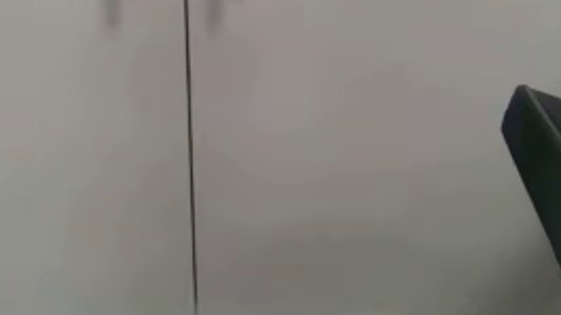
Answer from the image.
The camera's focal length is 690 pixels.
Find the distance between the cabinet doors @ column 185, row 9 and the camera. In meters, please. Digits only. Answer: 0.495
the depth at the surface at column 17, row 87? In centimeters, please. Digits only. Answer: 52.3
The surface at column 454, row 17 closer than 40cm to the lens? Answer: No.
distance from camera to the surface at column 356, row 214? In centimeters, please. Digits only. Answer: 65.4
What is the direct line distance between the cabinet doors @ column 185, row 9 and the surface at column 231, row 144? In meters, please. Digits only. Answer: 0.135
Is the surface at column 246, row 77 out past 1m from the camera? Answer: No.
